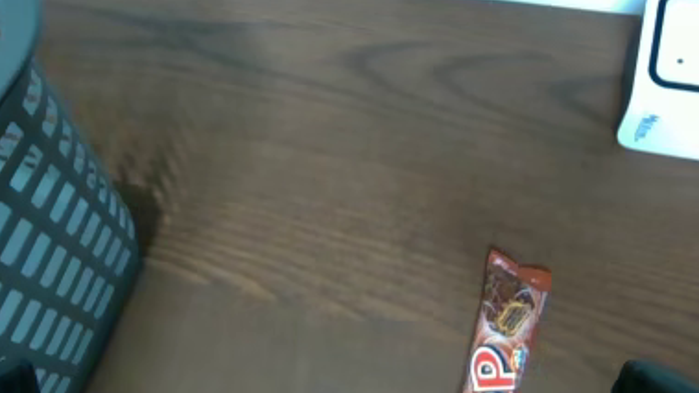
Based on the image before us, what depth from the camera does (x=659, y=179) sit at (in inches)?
20.29

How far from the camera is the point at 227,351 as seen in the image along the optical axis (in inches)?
19.04

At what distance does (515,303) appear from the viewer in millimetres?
463

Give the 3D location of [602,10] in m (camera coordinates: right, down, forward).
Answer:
(0.249, -0.184, 0.598)

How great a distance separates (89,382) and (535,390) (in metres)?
0.351

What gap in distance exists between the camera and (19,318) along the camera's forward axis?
0.349 metres

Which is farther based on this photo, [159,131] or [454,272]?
[159,131]

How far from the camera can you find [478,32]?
0.600m

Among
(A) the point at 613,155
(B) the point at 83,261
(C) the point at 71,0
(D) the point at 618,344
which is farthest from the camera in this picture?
(C) the point at 71,0

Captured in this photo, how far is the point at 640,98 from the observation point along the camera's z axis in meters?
0.486

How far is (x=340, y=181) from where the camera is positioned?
0.541 m

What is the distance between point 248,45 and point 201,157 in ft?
0.449

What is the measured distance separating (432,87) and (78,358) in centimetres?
38.6

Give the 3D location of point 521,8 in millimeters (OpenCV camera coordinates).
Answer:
(172, -190, 608)

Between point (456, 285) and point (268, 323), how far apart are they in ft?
0.512

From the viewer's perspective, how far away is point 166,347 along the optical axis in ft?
1.606

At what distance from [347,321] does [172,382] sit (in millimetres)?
149

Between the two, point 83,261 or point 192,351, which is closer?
point 83,261

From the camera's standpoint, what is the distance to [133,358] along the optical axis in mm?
488

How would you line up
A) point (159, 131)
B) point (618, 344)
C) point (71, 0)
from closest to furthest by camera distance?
point (618, 344) < point (159, 131) < point (71, 0)

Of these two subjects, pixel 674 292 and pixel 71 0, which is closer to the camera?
pixel 674 292

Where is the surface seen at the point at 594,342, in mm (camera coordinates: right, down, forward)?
(185, 110, 464)

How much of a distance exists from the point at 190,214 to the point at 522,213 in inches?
11.46
